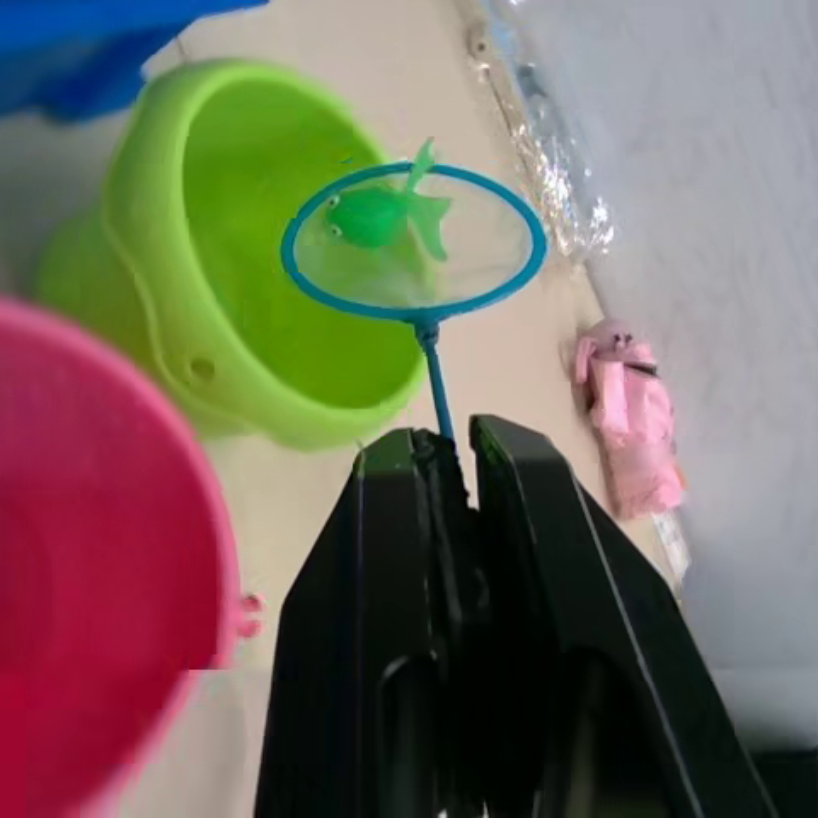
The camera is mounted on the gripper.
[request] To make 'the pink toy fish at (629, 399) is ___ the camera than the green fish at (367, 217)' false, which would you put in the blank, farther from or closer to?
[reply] Closer to
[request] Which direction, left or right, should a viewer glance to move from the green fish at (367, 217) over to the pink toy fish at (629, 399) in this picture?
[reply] Right
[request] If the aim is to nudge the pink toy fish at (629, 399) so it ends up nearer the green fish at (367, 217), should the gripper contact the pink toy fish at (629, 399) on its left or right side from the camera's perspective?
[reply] Right
